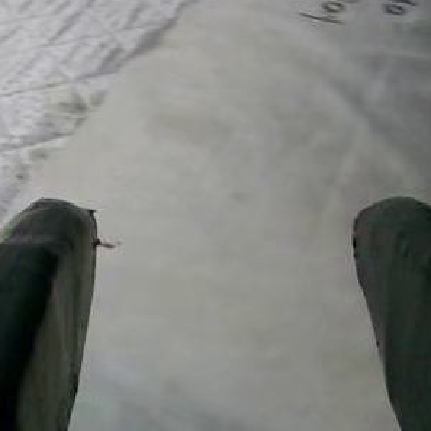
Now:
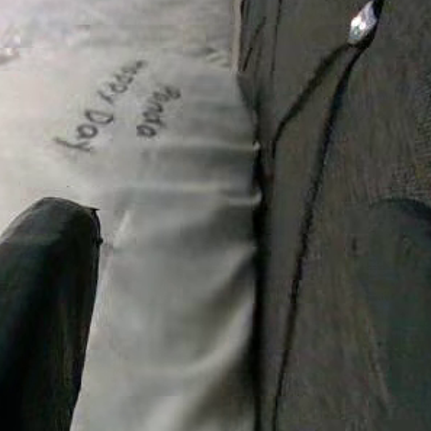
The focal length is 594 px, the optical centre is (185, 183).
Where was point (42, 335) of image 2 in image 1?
on the gripper
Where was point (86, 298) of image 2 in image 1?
on the gripper
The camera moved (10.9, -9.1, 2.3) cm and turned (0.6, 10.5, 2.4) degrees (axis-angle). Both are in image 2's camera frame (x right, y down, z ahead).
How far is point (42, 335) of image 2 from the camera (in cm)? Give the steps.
Match in image 1: it moves with the camera, so can't triangulate
Depth by eye ≈ 6.8 cm
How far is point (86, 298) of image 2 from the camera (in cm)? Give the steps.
Match in image 1: it moves with the camera, so can't triangulate
Depth by eye ≈ 9.4 cm
